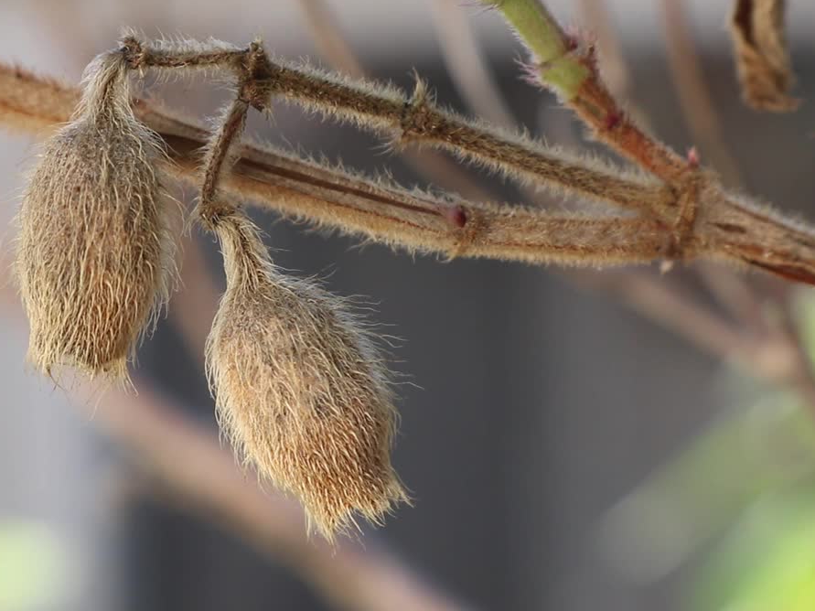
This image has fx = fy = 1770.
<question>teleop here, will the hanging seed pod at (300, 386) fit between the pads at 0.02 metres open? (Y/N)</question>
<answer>Y.</answer>
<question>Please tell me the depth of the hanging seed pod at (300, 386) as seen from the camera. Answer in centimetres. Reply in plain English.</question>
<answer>The hanging seed pod at (300, 386) lies at roughly 8.8 centimetres from the camera.</answer>
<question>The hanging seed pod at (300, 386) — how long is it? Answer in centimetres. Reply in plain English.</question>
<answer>The longest side of the hanging seed pod at (300, 386) is approximately 1.7 centimetres.</answer>
